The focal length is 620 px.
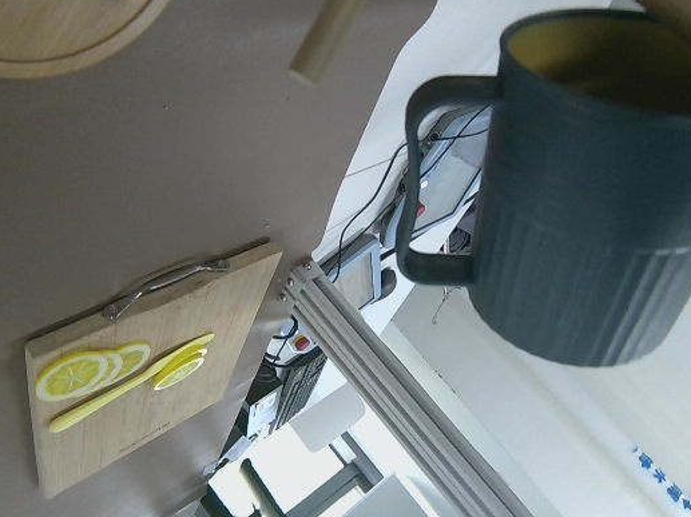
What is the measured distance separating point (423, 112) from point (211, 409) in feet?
2.565

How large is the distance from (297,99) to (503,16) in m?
0.485

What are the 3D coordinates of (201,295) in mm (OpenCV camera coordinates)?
(-129, 34, 557)

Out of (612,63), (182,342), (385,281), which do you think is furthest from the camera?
(385,281)

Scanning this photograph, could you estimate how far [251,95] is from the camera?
0.420 metres

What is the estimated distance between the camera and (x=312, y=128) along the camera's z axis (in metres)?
0.504

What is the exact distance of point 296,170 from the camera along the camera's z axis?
0.536 metres

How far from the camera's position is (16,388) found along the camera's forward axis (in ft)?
1.646

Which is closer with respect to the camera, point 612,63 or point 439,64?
point 612,63

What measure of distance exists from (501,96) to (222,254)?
41.1cm

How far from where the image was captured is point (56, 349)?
0.464 m

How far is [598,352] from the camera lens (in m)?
0.206

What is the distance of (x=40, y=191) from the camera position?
0.360m

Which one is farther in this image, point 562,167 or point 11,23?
point 11,23

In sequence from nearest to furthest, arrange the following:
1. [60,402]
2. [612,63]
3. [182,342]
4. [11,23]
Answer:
[612,63] < [11,23] < [60,402] < [182,342]

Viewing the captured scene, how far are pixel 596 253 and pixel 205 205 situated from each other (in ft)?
1.167

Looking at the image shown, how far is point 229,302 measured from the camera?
611 millimetres

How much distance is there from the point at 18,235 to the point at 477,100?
11.82 inches

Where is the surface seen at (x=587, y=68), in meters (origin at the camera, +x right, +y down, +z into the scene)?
(0.076, -0.059, 0.195)

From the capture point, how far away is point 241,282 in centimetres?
59.3

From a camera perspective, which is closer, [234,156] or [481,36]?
[234,156]

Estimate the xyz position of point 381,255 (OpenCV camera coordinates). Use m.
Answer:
(0.070, -0.005, 1.207)

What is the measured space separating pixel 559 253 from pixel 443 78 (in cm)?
6.4
